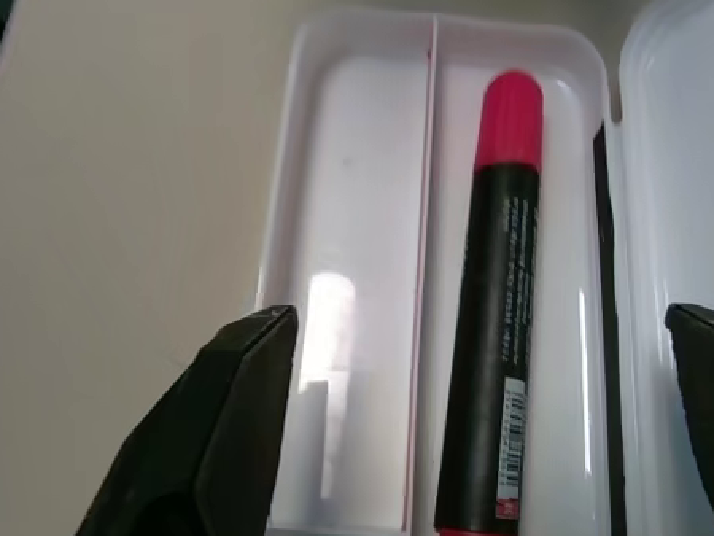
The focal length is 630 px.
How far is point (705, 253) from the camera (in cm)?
14.6
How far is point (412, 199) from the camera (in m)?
0.169
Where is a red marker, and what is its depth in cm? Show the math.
Location: (493, 310)
Opposite edges: (458, 313), (531, 319)
Span in pixels = √((531 − 458)² + (319 − 313)²) = 73 px
Physical span ≈ 1.7 cm
Distance = focal length × physical span / span in pixels = 630 × 1.7 / 73 = 14.7 cm
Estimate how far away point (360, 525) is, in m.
0.142
